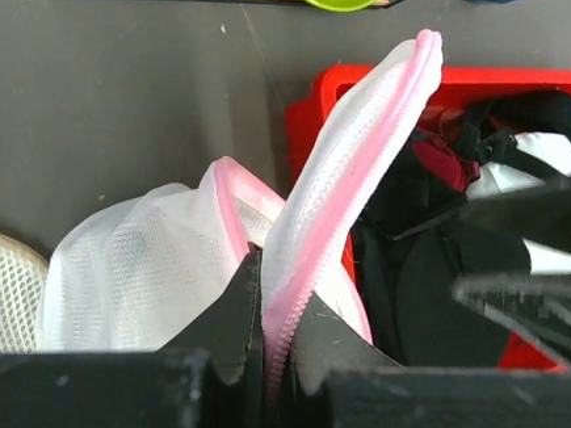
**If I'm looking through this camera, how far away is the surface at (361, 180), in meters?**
Roughly 0.102m from the viewpoint.

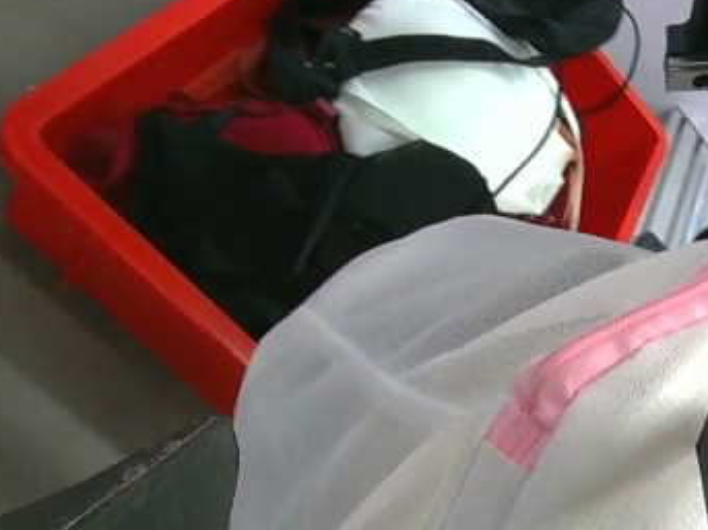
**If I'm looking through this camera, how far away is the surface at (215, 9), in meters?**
Roughly 0.428m from the viewpoint.

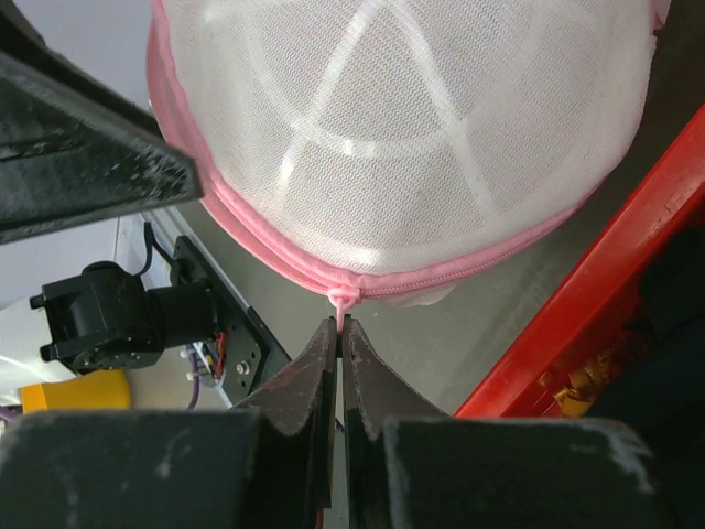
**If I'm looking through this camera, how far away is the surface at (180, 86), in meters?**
Roughly 0.130m from the viewpoint.

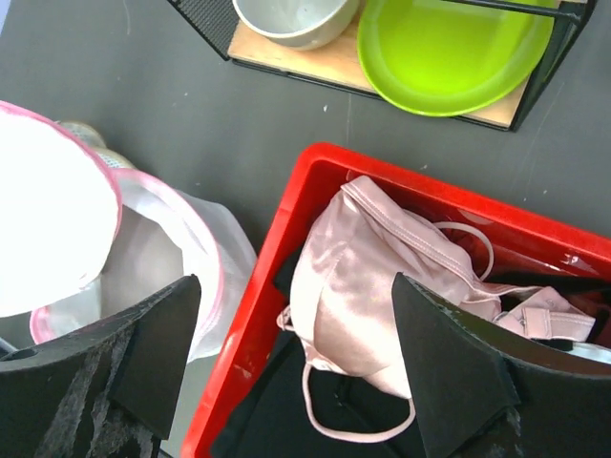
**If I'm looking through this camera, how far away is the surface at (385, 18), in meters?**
Roughly 0.327m from the viewpoint.

